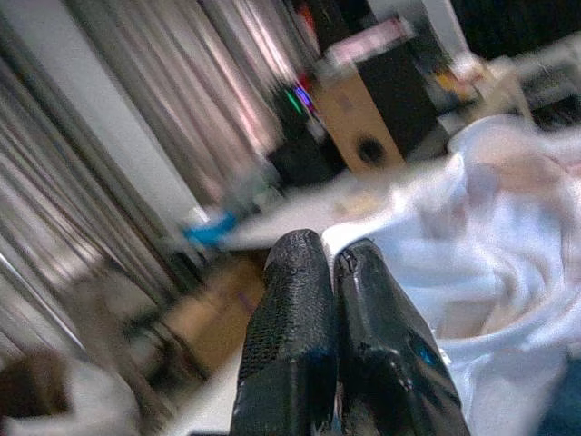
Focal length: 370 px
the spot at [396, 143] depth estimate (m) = 1.039
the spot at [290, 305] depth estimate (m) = 0.066
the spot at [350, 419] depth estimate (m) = 0.063
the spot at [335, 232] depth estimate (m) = 0.094
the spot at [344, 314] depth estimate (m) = 0.067
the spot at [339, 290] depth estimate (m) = 0.073
